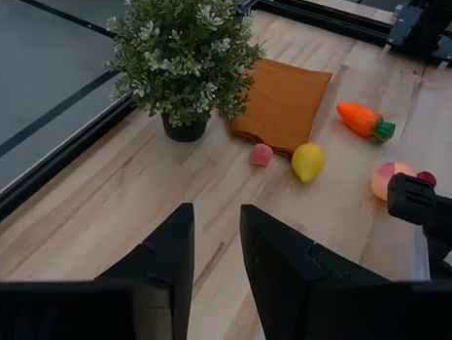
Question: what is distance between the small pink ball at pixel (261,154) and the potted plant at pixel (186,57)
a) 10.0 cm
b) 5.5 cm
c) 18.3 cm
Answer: c) 18.3 cm

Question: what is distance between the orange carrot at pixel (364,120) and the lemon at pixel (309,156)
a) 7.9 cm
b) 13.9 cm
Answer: b) 13.9 cm

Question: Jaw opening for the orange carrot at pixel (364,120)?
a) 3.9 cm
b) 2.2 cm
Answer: a) 3.9 cm

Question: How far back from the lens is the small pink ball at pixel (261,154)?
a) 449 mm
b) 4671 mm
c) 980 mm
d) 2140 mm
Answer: a) 449 mm

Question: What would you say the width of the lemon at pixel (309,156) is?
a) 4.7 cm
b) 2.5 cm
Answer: a) 4.7 cm

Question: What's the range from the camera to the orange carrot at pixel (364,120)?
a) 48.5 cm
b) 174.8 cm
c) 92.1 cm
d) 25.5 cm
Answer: a) 48.5 cm

